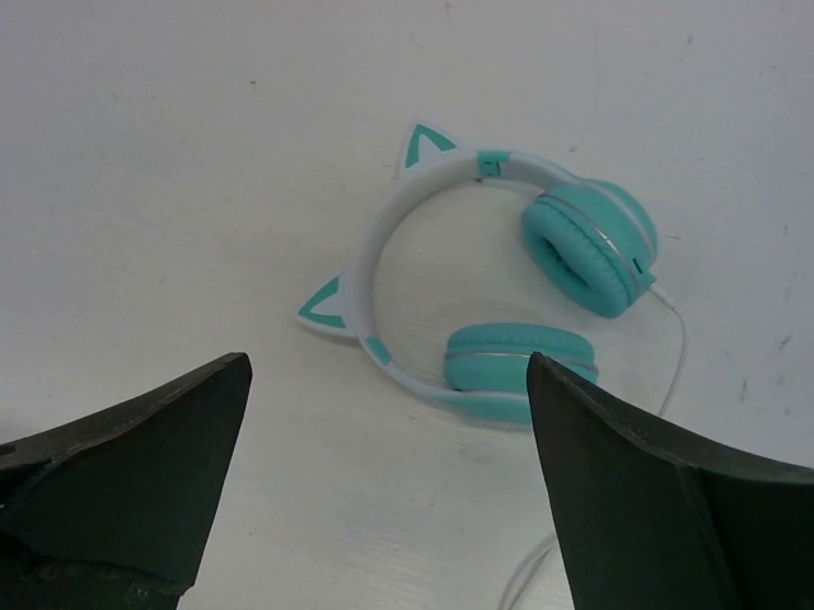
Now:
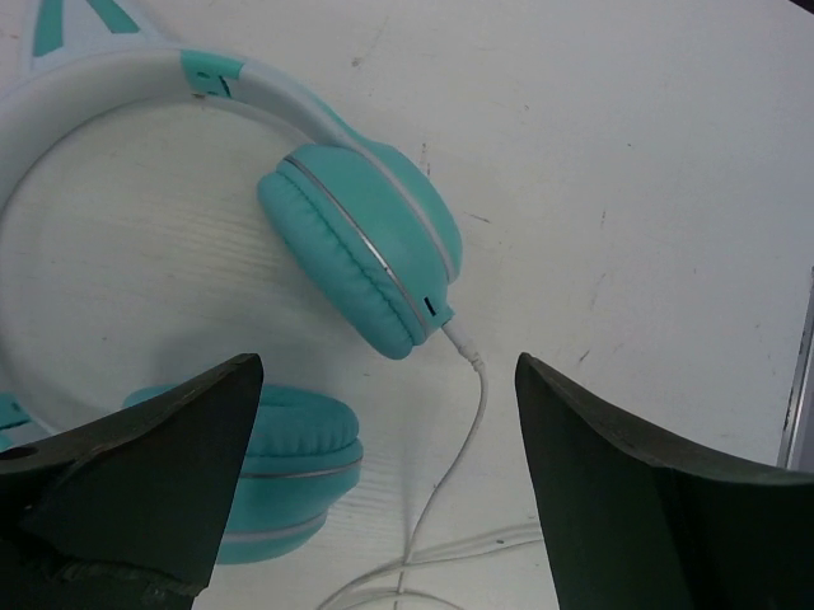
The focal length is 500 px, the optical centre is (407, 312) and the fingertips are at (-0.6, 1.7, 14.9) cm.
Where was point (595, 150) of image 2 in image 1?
[768, 179]
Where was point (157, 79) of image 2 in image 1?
[462, 171]
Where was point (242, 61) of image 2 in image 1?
[510, 151]
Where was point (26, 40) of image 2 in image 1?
[402, 161]
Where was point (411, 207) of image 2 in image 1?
[620, 209]
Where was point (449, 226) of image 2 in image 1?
[648, 222]
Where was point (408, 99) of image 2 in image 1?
[611, 166]
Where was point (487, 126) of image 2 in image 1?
[671, 175]
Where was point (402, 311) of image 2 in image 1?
[619, 268]
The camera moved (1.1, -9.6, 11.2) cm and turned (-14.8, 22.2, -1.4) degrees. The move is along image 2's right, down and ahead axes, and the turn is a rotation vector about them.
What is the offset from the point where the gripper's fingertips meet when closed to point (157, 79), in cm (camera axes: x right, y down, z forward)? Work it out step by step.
Same point in image 1: (462, 171)
Lens distortion: small
With the camera's turn undone = (462, 171) rotated by (14.8, -22.2, 1.4) degrees = (264, 6)
Shift in x = 264 - 157 = 107 px
Pixels from centre = 264 - 407 = -143 px
Depth = (focal length × move right - pixels from centre × move ahead) / shift = (500 × 1.1 - (-143) × 11.2) / 107 = (550 - (-1601.6)) / 107 = 2151.6 / 107 = 20.1 cm
Right of the camera ≈ -10.2 cm
Down from the camera ≈ -9.5 cm
Offset = (right, down, depth) - fingertips = (-10.2, -9.5, 20.1) - (-0.6, 1.7, 14.9) = (-9.6, -11.2, 5.2) cm
Between the fingers? no
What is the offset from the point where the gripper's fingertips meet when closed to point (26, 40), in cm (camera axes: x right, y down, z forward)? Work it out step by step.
Same point in image 1: (402, 161)
Lens distortion: small
With the camera's turn undone = (402, 161) rotated by (14.8, -22.2, 1.4) degrees = (188, -22)
Shift in x = 188 - 26 = 162 px
Pixels from centre = 188 - 407 = -219 px
Depth = (focal length × move right - pixels from centre × move ahead) / shift = (500 × 1.1 - (-219) × 11.2) / 162 = (550 - (-2452.8)) / 162 = 3002.8 / 162 = 18.5 cm
Right of the camera ≈ -14.3 cm
Down from the camera ≈ -10.2 cm
Offset = (right, down, depth) - fingertips = (-14.3, -10.2, 18.5) - (-0.6, 1.7, 14.9) = (-13.7, -11.9, 3.6) cm
Between the fingers? no
